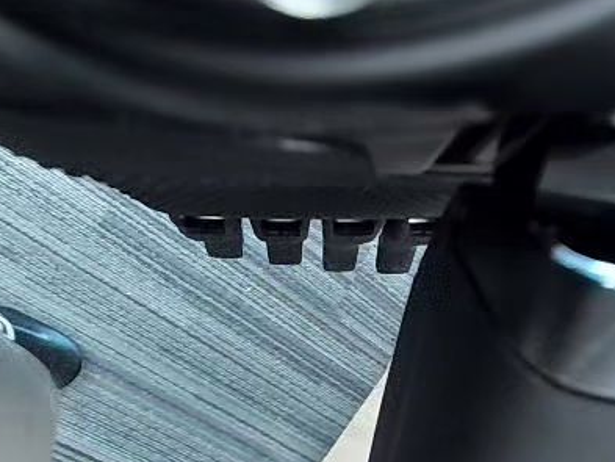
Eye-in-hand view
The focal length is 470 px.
What's the depth of point column 89, row 185 in this frame in centimetres? Number only. 55.8
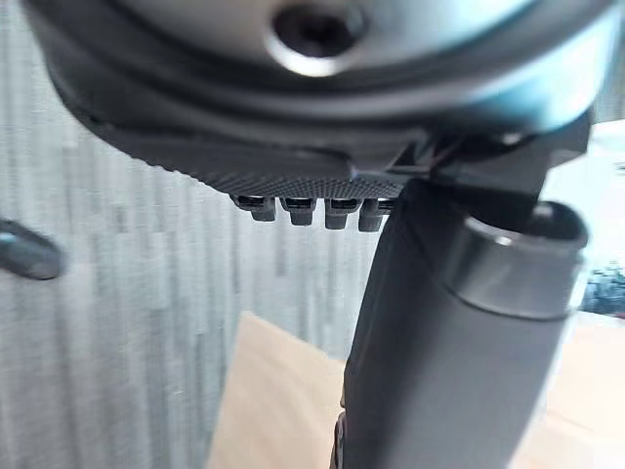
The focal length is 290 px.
What's the depth of point column 230, row 232 in this frame in centimetres? Number only. 66.7
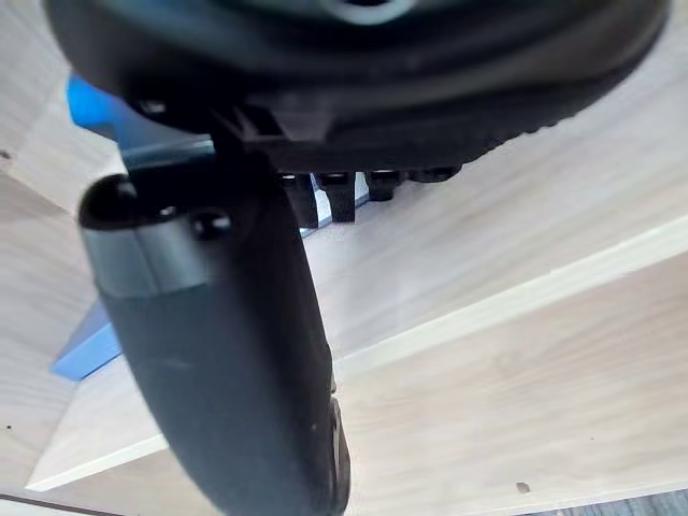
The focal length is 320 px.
What's the depth of point column 95, row 143 in this frame in centimetres? Number only. 41.5
